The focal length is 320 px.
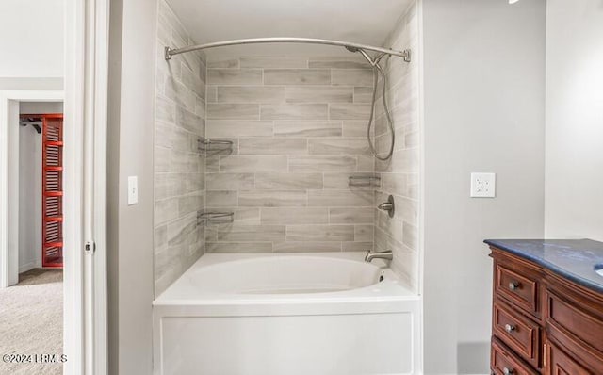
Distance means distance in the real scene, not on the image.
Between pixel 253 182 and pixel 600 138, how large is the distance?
2.20 metres

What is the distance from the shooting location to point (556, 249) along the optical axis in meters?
1.31

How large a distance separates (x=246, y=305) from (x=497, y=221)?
4.79 feet

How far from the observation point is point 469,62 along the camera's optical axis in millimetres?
1771

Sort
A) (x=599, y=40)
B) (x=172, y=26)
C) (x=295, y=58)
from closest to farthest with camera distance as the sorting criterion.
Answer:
(x=599, y=40) → (x=172, y=26) → (x=295, y=58)

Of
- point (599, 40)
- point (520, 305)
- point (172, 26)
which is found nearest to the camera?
point (520, 305)

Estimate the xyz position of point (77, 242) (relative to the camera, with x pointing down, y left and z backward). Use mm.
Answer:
(215, 873, -1248)

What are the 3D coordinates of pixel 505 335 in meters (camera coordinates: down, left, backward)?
(0.62, -0.85, -1.34)

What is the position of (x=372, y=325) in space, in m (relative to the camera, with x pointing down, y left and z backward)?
(0.76, -0.39, -1.76)

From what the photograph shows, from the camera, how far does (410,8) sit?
1935mm

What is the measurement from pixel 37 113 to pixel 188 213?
1.04 metres

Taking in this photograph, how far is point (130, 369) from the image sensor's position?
1.48 metres

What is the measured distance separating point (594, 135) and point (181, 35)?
243cm

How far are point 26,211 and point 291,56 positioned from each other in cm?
210

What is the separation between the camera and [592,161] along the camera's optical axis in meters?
1.53

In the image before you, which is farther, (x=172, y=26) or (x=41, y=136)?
(x=172, y=26)

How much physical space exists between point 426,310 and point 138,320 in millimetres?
1492

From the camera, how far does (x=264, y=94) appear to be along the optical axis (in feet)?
8.92

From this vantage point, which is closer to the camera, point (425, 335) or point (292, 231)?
point (425, 335)

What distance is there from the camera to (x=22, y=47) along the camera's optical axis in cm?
155

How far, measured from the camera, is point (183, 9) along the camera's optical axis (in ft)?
6.61

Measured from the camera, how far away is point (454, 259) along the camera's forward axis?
177cm
